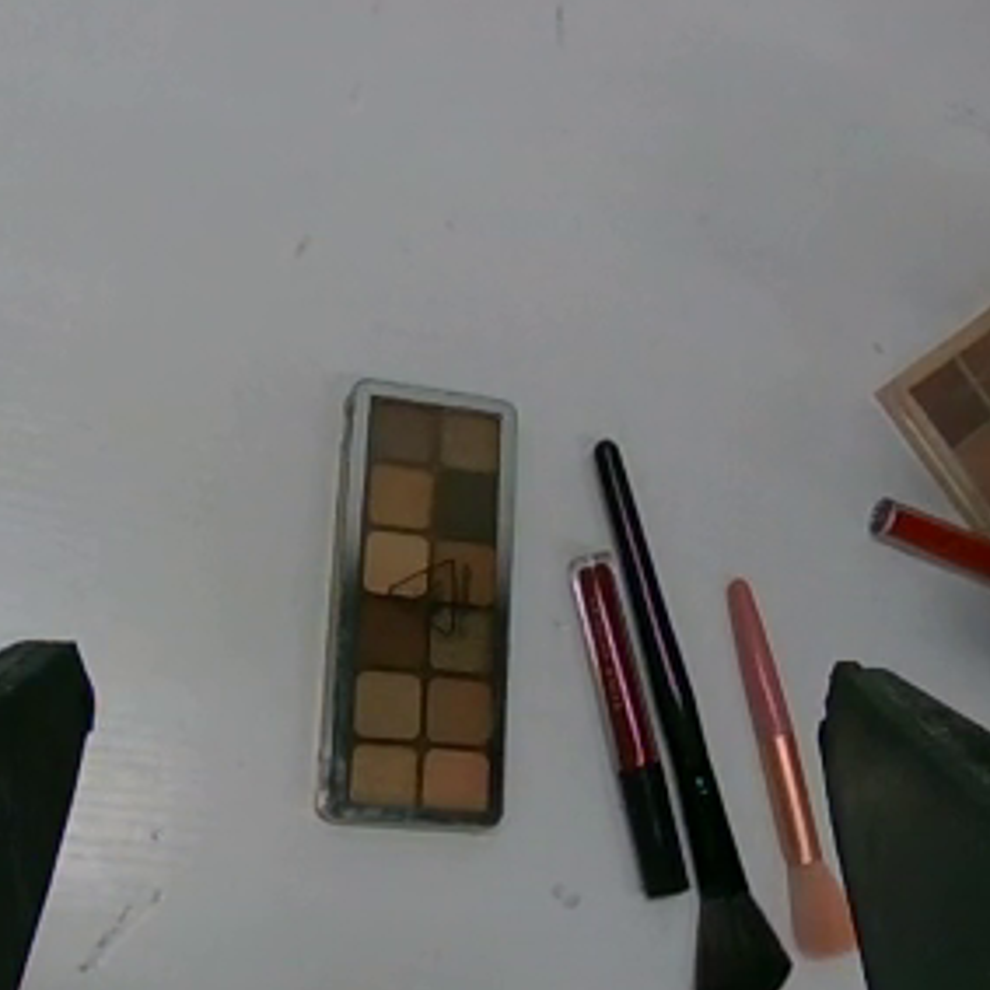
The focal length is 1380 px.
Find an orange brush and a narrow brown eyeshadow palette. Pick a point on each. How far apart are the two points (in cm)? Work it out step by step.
Orange brush: pixel (778, 774), depth: about 42.3 cm
Narrow brown eyeshadow palette: pixel (421, 603), depth: about 40.1 cm
Offset across the image: about 12.1 cm
Depth offset = 42.3 - 40.1 = 2.2 cm
Straight-line distance = sqrt(offset across the image^2 + depth offset^2) = sqrt(12.1^2 + 2.2^2) = 12.3 cm
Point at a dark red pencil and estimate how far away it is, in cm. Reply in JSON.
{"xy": [624, 722], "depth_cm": 41.0}
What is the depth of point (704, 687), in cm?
42.8
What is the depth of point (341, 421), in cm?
41.4
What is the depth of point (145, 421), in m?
0.396
